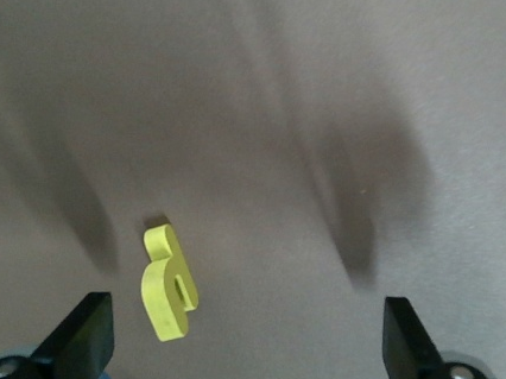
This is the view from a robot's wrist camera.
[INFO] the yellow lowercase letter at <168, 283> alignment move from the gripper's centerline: Left 2.6 cm; up 1.7 cm
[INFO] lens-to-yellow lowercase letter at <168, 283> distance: 15.3 cm
